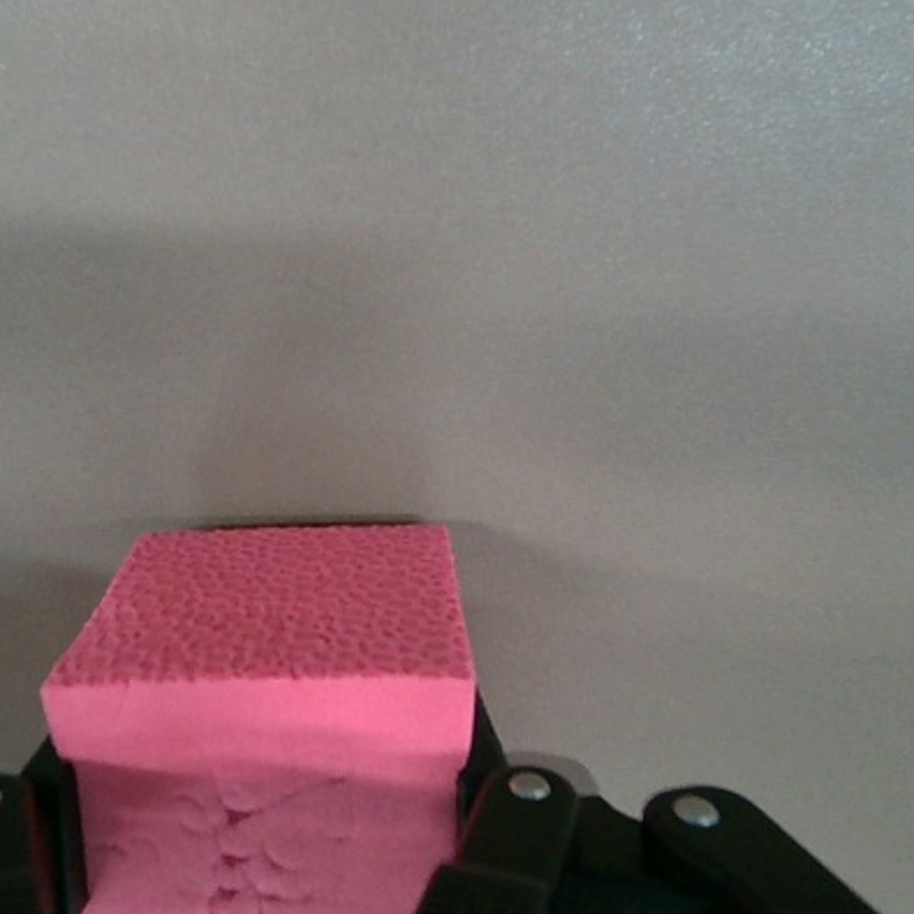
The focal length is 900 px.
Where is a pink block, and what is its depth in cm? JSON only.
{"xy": [260, 699], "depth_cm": 11.3}
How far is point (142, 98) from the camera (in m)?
0.168
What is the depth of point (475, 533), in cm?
18.4
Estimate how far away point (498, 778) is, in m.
0.116
